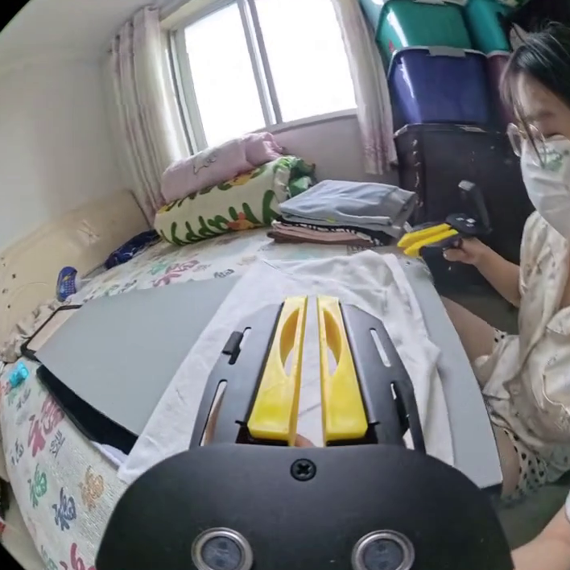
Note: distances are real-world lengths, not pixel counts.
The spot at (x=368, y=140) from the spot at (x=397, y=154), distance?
0.316 metres
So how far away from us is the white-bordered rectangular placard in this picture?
No white-bordered rectangular placard in view
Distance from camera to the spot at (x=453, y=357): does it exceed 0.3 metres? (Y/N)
Y
